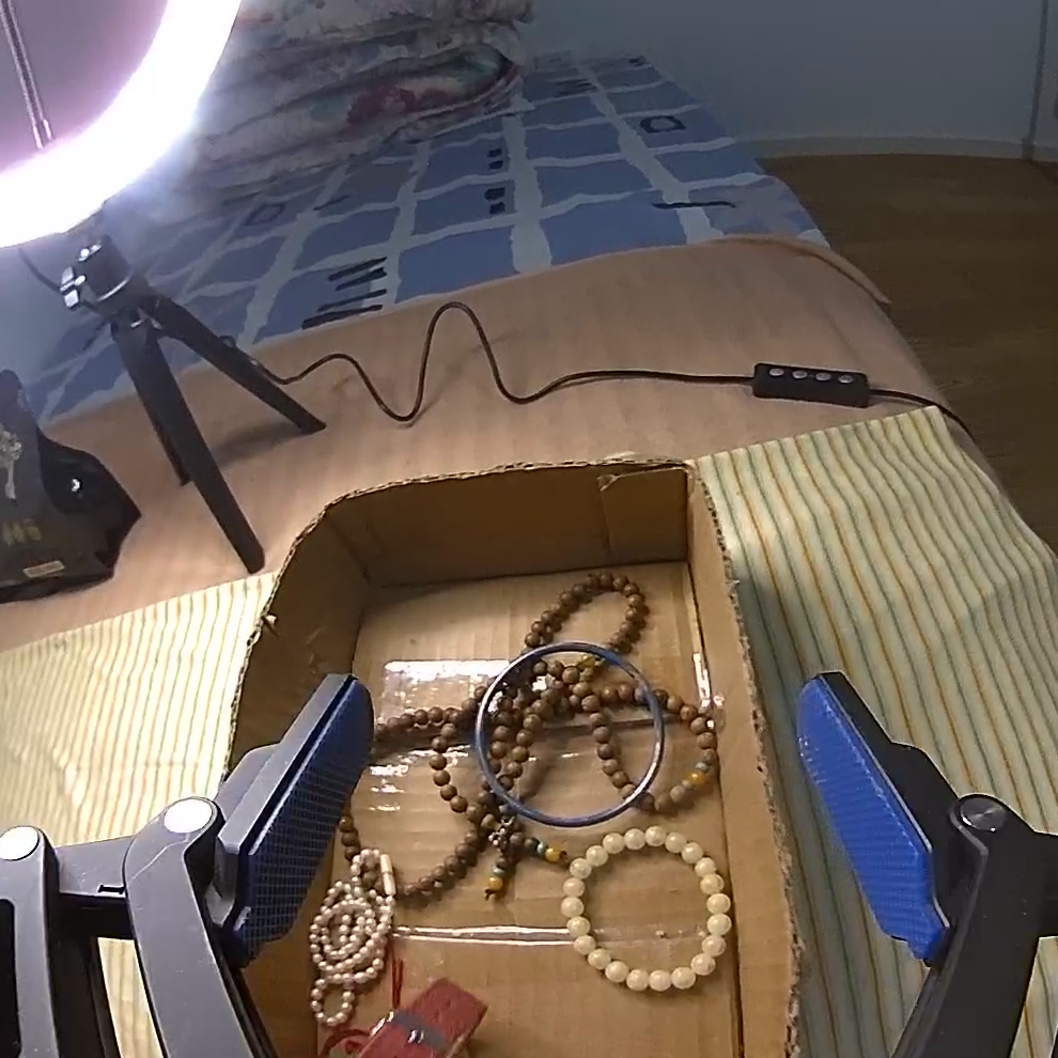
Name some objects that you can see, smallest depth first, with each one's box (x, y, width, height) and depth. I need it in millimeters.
- white bead bracelet: [560, 825, 173, 167]; 181 mm
- white bead bracelet: [309, 849, 87, 179]; 194 mm
- brown wooden bead necklace: [339, 572, 378, 331]; 239 mm

